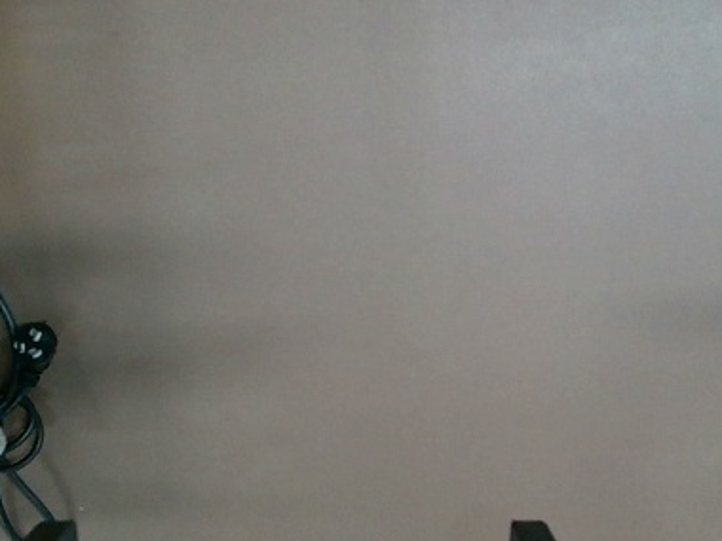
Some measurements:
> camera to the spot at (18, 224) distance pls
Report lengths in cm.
60.1
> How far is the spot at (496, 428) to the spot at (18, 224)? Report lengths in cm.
43.6
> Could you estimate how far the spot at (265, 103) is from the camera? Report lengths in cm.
58.3
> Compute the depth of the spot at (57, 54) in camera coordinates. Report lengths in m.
0.575
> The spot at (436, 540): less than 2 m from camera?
yep
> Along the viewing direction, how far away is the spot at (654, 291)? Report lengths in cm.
61.6
